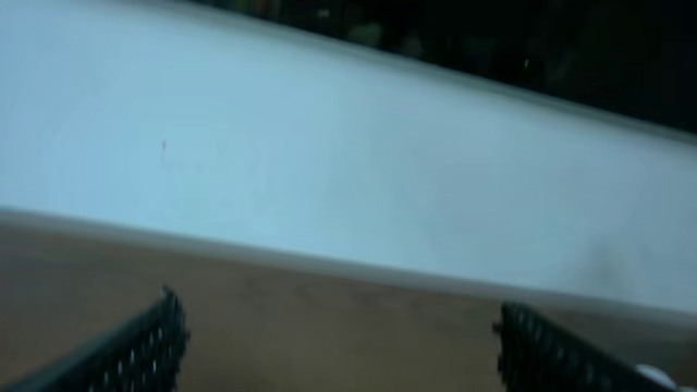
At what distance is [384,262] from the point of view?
70.2 centimetres

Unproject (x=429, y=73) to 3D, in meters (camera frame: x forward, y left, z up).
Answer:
(0.568, -0.126, 0.198)

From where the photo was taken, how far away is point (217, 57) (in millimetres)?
526

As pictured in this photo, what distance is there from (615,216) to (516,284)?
0.781 ft

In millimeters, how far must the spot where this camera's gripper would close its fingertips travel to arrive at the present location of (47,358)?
466

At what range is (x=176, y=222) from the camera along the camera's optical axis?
0.627 meters

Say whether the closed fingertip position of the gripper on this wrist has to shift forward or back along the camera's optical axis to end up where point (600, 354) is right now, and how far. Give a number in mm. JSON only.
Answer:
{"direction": "back", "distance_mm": 30}

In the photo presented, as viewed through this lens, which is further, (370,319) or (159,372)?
(370,319)

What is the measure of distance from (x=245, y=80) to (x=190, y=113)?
105 millimetres

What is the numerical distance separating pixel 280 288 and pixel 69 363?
21.18 inches

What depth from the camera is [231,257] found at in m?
0.621

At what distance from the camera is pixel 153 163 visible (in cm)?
58.3

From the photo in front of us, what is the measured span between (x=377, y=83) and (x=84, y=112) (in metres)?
0.458

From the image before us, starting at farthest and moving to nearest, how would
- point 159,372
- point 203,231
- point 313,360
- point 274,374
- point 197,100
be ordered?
point 203,231
point 197,100
point 313,360
point 274,374
point 159,372

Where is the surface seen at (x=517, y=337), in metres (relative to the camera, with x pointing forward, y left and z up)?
(0.086, -0.041, -0.034)

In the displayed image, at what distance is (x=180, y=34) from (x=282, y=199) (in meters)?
0.297

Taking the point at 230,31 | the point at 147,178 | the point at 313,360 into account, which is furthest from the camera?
the point at 147,178

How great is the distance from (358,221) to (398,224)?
7.5cm

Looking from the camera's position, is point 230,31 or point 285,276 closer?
point 230,31

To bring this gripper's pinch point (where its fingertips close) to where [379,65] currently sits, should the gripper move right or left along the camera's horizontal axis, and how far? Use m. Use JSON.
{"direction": "right", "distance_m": 0.045}

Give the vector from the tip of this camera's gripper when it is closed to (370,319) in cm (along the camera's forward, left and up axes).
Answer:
(47.6, -3.2, -16.5)

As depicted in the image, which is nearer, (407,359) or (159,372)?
(159,372)

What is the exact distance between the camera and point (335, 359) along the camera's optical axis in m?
0.482

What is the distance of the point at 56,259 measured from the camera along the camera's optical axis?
1.692 feet

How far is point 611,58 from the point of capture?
0.645 meters

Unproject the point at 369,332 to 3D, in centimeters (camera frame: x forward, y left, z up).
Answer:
(54.3, -2.8, -21.0)

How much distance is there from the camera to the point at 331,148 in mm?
596
